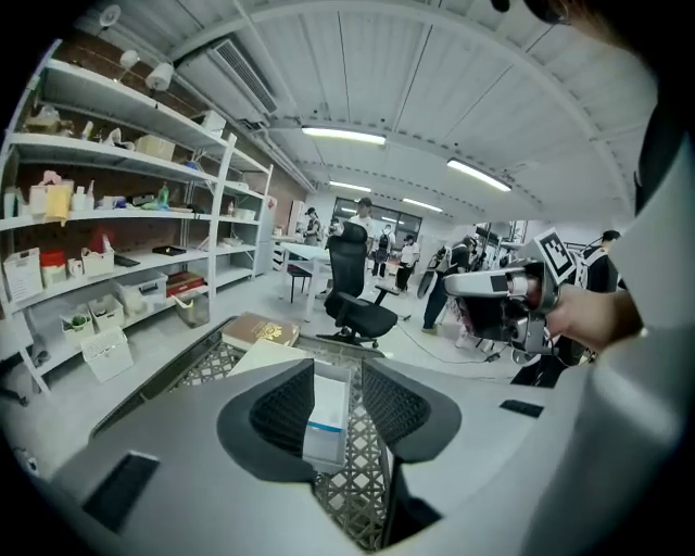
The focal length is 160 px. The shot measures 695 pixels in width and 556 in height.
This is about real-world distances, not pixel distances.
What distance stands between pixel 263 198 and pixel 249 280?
55.09 inches

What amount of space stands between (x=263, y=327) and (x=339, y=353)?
0.275 metres

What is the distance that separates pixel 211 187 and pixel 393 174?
3.876m

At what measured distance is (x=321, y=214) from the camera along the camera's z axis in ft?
15.946

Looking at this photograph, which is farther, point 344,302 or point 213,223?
point 213,223

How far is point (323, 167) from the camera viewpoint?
3942 mm

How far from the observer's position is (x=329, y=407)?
32.2cm

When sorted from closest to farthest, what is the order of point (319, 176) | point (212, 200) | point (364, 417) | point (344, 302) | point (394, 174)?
point (364, 417) < point (344, 302) < point (212, 200) < point (394, 174) < point (319, 176)

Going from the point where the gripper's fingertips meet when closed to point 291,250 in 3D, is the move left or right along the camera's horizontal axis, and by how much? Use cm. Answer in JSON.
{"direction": "left", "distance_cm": 61.6}

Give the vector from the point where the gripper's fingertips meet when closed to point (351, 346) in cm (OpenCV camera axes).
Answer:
(2.3, 20.0, 47.5)

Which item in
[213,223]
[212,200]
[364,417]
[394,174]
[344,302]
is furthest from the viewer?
[394,174]

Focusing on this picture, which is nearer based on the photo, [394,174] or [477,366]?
[477,366]

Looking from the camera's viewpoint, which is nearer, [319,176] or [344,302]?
[344,302]

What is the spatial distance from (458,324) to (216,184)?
4.181 meters

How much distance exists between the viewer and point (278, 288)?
103.70 inches

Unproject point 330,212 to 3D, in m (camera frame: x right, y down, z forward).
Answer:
(-0.376, -2.063, 4.830)

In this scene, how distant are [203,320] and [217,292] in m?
0.787

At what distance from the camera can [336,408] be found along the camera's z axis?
0.322 m

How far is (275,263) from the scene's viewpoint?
359.8cm

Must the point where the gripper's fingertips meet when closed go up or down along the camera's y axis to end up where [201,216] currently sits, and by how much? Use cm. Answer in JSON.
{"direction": "up", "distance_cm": 69.6}

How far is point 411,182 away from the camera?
151.28 inches

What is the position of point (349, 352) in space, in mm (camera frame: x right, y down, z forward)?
(23, 264, 559)

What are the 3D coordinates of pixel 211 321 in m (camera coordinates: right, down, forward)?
(-1.336, 0.436, 1.377)

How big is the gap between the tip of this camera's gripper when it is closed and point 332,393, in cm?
34.6

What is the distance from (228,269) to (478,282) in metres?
3.022

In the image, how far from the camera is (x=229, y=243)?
2090 millimetres

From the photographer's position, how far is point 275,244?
136.12 inches
